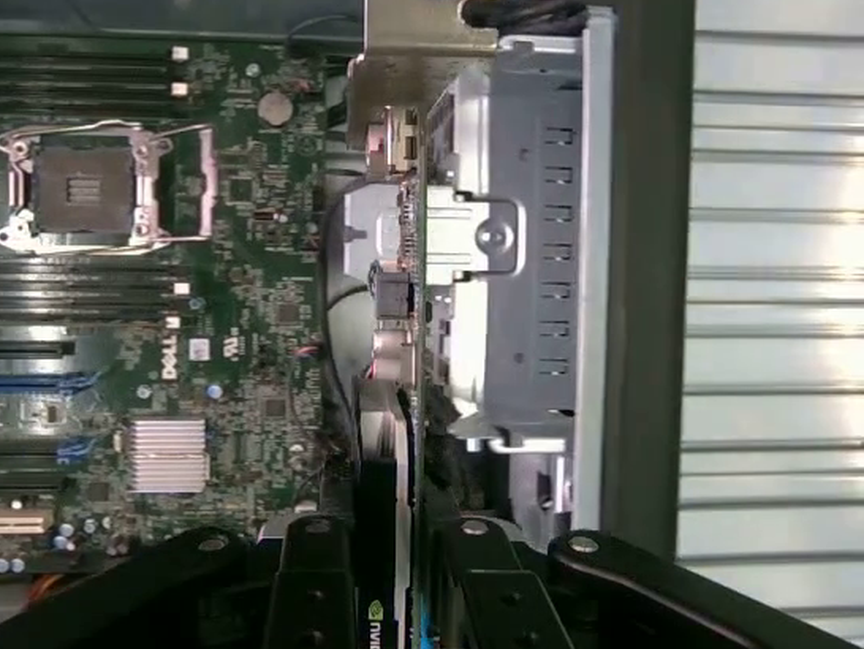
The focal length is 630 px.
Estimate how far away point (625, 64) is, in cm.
23.8
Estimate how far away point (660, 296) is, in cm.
24.1
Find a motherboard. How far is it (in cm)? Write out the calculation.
Location: (84, 216)
Edges: (88, 40), (88, 567)
Apparent size = 567 - 40 = 527 px
Physical size ≈ 31.2 cm
Distance from the camera = focal length × physical size / apparent size = 630 × 31.2 / 527 = 37.3 cm
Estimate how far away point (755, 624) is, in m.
0.079
